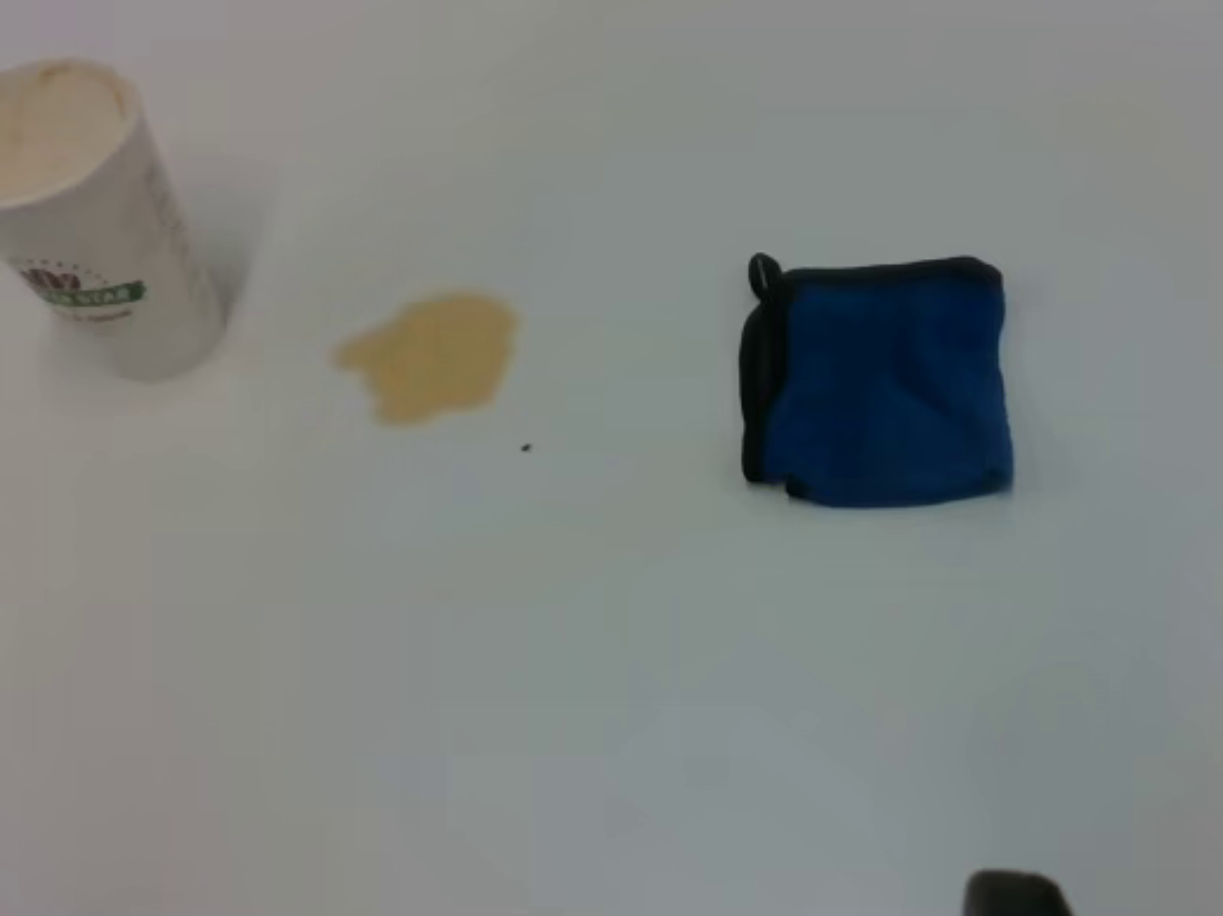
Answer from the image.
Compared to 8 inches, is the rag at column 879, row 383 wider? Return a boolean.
false

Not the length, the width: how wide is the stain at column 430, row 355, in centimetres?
My estimate is 7.6 centimetres.

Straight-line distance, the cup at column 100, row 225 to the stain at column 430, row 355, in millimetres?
Roughly 144 millimetres.

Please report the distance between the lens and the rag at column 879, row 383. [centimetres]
59.4 centimetres.

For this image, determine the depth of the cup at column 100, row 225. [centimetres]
That's 55.4 centimetres.

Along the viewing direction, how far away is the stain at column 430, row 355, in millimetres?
Its depth is about 645 millimetres.

